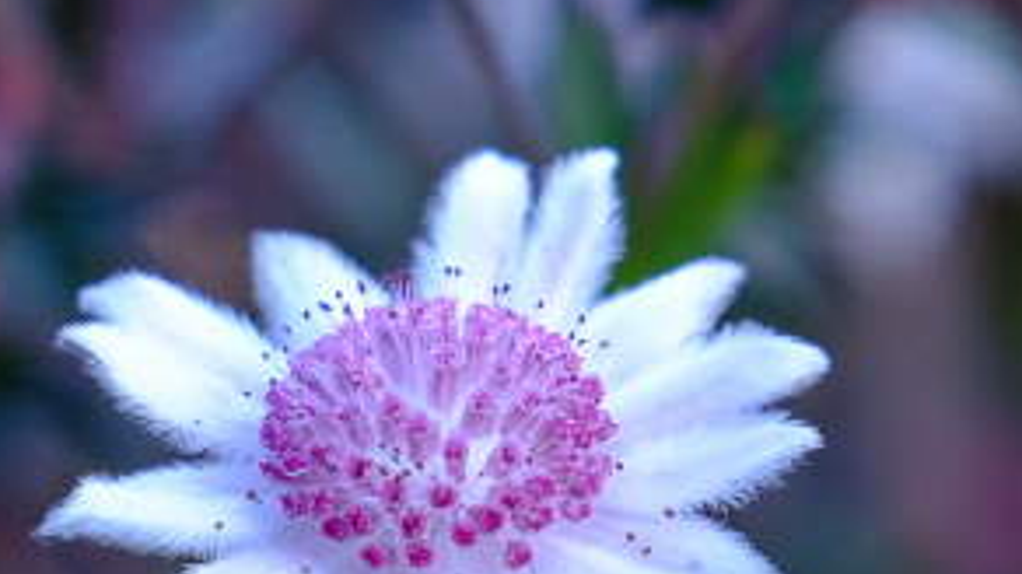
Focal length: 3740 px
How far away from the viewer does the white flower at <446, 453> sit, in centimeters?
Approximately 12.3cm.

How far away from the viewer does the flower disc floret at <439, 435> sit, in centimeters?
Approximately 12.3cm.

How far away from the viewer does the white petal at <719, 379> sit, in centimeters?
Approximately 12.2cm.

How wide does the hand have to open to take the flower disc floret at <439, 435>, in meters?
Approximately 0.012m.

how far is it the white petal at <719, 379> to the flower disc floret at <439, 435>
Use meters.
Approximately 0.009m.

